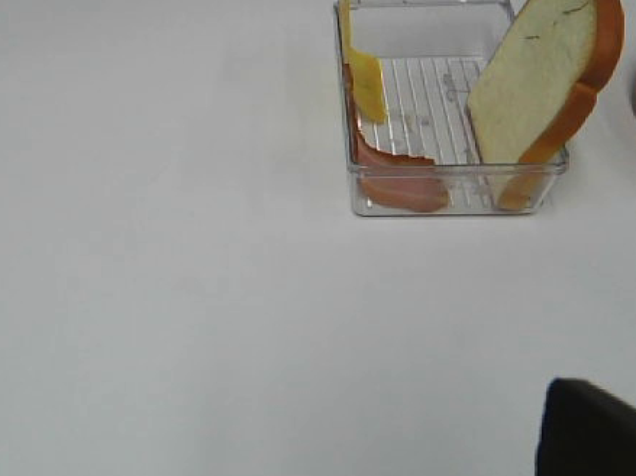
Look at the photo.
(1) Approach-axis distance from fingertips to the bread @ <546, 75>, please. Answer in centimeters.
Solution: 33.4
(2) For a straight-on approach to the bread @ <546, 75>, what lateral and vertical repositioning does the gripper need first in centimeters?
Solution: right 17.6 and up 1.5
